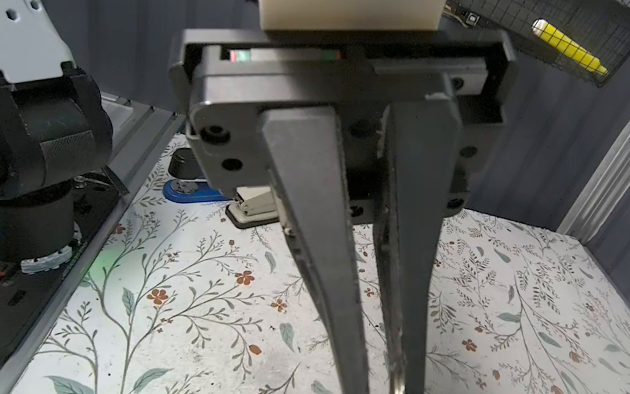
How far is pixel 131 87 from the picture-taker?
666mm

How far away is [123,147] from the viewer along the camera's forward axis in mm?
570

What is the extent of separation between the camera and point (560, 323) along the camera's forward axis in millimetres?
491

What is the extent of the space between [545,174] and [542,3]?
0.289 m

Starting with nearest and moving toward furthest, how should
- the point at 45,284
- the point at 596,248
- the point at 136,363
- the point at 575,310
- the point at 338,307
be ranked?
the point at 338,307, the point at 136,363, the point at 45,284, the point at 575,310, the point at 596,248

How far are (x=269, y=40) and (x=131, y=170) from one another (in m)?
0.455

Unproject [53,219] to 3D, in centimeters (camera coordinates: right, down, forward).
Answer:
(-19.6, 1.8, 37.1)

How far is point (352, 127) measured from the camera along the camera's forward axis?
121 mm

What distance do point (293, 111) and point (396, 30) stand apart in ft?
0.144

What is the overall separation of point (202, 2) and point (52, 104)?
1.089 feet

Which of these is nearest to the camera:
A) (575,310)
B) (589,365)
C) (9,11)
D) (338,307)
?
(338,307)

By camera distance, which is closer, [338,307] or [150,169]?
[338,307]

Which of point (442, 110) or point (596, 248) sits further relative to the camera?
point (596, 248)

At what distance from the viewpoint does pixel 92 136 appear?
1.133 ft

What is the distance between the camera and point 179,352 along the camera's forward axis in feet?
1.167

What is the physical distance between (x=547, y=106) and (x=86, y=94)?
0.623m

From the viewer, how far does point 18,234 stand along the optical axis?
14.22 inches

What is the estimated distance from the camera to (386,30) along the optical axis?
0.419 ft

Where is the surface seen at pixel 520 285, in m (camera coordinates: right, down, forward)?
(0.291, 0.118, 0.535)

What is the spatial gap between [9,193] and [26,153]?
32mm

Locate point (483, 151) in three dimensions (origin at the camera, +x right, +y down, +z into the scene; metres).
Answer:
(0.062, -0.016, 0.142)

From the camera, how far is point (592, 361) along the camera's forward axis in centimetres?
44.4

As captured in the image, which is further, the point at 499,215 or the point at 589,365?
the point at 499,215
